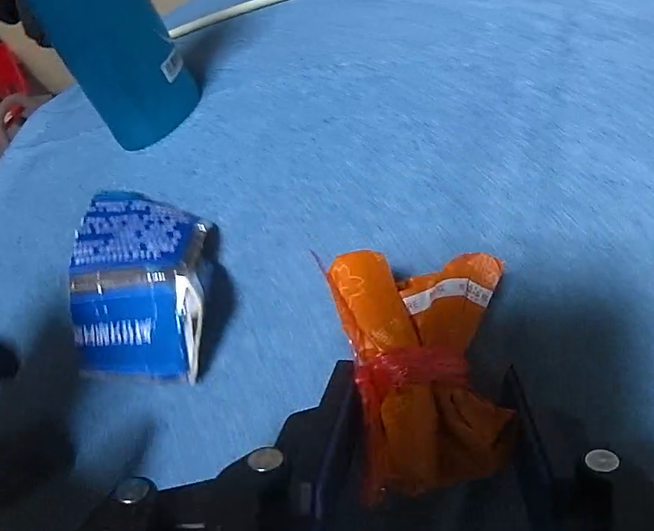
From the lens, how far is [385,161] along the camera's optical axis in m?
0.185

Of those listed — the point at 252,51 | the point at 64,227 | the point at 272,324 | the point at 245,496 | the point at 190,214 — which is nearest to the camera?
the point at 245,496

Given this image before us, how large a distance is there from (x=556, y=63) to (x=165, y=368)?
0.219m

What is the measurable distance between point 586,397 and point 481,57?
0.174 metres

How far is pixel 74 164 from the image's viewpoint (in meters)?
0.282

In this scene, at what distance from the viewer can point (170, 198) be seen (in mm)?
220

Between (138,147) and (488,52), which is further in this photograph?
(138,147)

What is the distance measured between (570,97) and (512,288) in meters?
0.102

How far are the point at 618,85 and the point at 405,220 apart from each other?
0.406 ft

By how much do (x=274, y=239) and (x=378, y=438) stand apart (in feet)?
0.328

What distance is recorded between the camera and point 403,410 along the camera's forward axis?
9.9cm

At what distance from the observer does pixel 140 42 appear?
21.9cm

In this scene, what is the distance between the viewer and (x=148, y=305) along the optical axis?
6.08 inches

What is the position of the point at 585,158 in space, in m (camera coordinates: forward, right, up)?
(0.154, 0.099, 0.042)

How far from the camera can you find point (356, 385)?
0.108 metres

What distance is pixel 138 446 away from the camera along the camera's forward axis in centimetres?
15.2

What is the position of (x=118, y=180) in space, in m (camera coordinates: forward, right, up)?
(0.248, -0.125, 0.047)

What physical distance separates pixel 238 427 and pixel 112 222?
0.102 metres

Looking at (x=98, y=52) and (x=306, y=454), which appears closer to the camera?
(x=306, y=454)

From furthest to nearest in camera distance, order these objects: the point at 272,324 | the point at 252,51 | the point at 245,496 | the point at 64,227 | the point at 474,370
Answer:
1. the point at 252,51
2. the point at 64,227
3. the point at 272,324
4. the point at 474,370
5. the point at 245,496

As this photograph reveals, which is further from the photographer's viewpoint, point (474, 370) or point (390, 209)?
point (390, 209)

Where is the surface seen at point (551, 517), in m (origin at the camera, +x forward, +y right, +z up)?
(0.064, 0.036, -0.044)

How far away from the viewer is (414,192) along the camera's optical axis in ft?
0.561
